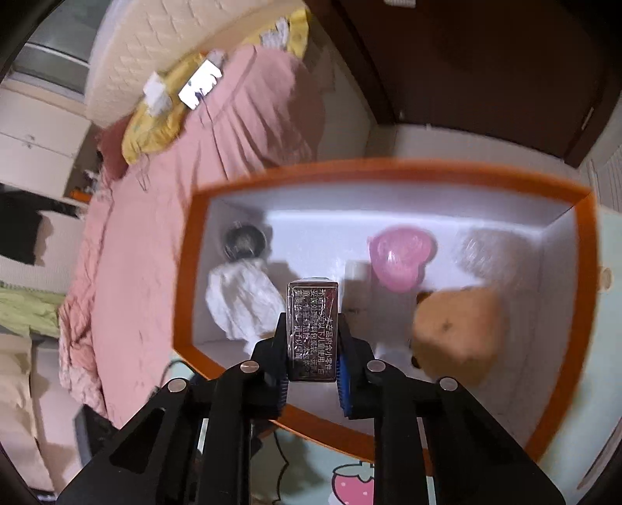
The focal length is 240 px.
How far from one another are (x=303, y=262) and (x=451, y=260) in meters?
0.106

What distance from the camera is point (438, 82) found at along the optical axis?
0.443 meters

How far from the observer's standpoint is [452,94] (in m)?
0.462

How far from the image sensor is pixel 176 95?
51.7 cm

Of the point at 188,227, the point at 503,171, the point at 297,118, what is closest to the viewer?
the point at 503,171

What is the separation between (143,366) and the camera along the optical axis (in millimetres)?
496

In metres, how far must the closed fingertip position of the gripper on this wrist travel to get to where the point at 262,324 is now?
0.050

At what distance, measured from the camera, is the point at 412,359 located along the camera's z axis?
13.1 cm

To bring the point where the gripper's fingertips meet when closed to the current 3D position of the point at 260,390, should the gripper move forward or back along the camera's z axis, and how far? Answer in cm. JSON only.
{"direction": "back", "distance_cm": 5.9}

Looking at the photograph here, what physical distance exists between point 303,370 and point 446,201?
0.109 metres

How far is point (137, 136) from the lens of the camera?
578 mm

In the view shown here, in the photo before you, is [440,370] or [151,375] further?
[151,375]

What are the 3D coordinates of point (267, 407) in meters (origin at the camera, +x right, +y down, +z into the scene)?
(-0.013, 0.046, 0.064)

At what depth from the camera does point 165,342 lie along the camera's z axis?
0.431 meters

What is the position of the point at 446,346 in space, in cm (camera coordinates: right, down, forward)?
(6.9, 4.3, 10.0)

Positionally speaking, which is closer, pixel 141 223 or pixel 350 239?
pixel 350 239

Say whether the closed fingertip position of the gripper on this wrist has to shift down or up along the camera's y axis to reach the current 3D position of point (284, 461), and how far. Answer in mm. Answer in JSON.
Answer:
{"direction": "down", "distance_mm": 149}

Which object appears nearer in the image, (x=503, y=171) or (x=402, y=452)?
(x=402, y=452)

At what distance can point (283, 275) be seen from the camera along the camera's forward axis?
0.189 metres

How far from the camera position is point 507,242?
0.109 m

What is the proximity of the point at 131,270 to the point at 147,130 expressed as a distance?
17.08 inches

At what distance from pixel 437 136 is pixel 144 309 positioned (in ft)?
3.400

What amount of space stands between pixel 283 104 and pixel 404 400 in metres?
0.483

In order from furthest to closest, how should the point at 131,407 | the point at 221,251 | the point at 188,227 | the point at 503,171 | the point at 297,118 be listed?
the point at 131,407
the point at 297,118
the point at 221,251
the point at 188,227
the point at 503,171

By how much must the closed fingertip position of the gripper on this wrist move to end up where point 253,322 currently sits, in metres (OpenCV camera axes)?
(-0.040, 0.008, 0.034)

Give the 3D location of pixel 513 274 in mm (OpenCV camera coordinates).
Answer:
(125, 9, 106)

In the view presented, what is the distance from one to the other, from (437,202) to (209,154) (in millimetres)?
450
